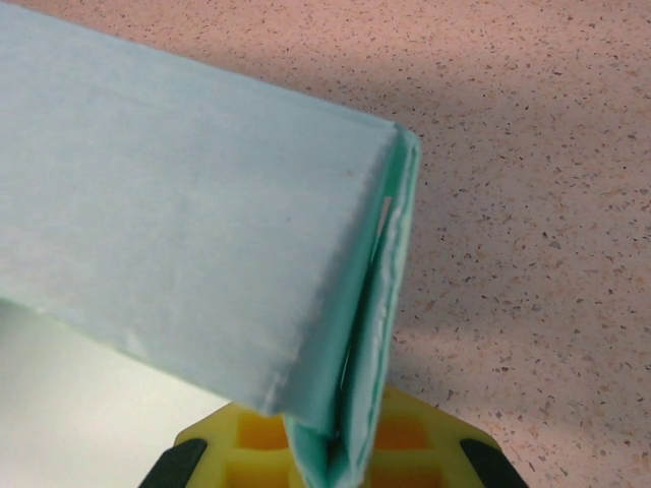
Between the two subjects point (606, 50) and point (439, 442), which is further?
point (606, 50)

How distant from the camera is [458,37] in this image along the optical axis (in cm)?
27.1

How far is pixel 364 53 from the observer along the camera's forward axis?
28.2 cm

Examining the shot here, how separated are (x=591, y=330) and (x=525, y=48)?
0.605 feet

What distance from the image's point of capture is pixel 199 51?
0.317 metres

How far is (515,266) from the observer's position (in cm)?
20.0

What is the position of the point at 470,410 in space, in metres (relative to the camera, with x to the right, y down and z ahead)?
(0.064, 0.073, 0.178)

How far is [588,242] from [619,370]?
6.2 centimetres

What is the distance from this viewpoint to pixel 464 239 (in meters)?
0.211

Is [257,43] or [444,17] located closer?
[444,17]

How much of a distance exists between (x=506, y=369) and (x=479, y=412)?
0.023 metres

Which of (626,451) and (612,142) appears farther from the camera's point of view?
(612,142)

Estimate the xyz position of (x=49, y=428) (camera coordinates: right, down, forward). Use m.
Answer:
(-0.105, 0.068, 0.148)

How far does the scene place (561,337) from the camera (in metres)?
0.183

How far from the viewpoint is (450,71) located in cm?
26.0

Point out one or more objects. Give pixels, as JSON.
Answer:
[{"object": "box", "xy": [182, 204]}]

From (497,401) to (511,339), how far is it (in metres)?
0.029

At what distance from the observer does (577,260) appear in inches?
7.70
